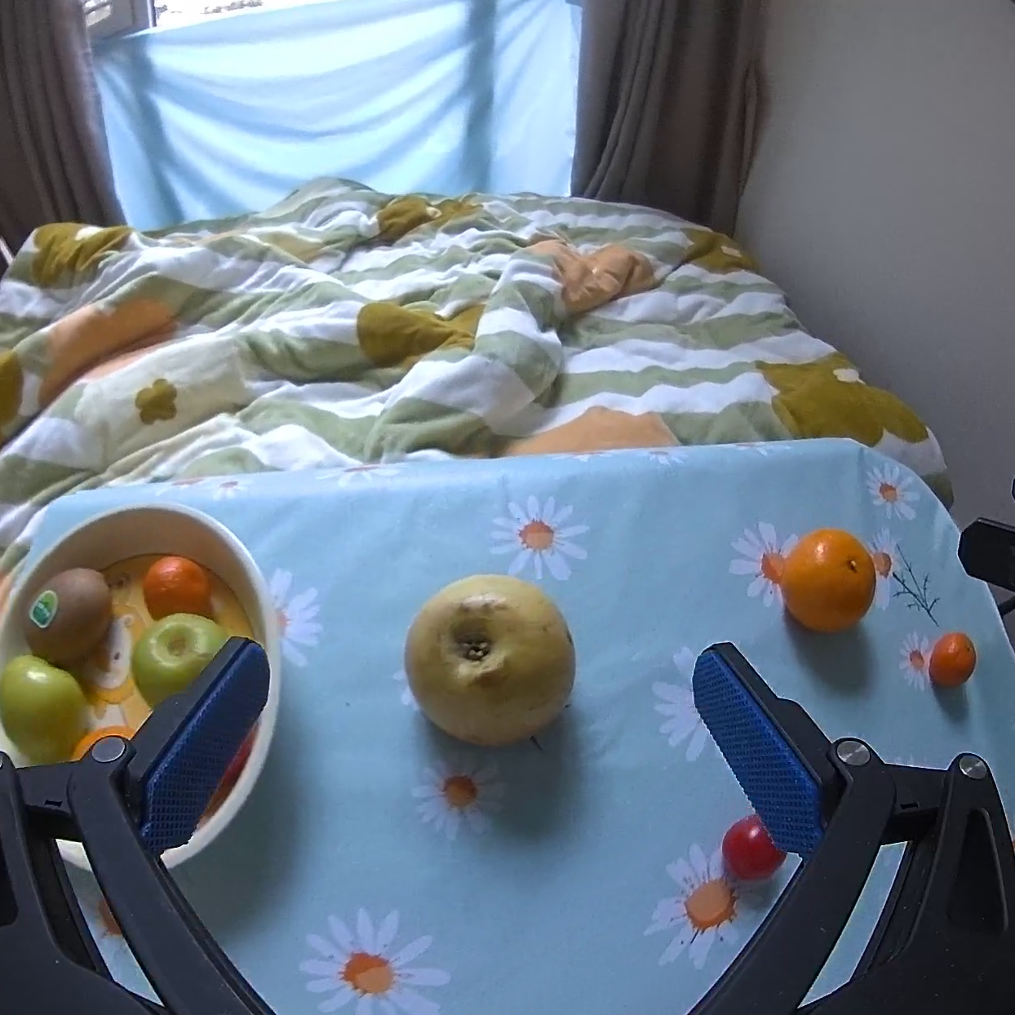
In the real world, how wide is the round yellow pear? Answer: 0.066 meters
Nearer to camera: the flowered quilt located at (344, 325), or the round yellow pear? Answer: The round yellow pear
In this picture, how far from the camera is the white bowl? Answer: 0.234 meters
